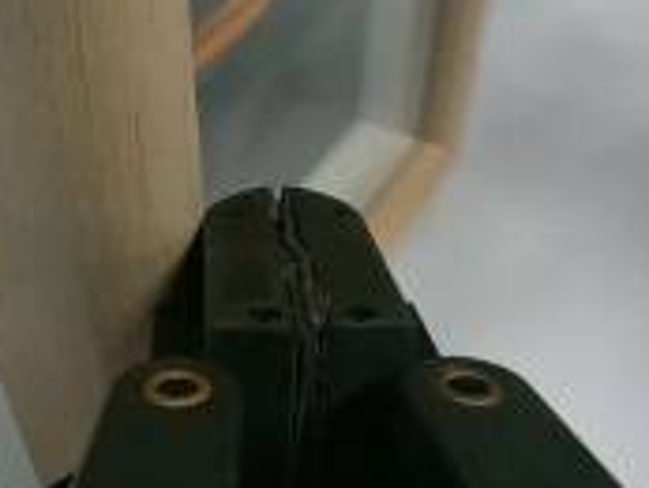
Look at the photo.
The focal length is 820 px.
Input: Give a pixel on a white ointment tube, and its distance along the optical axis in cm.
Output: no white ointment tube in this image
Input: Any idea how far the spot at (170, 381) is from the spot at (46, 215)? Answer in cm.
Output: 2.1 cm
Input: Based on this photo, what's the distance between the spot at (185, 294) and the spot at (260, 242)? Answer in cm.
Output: 1.1 cm
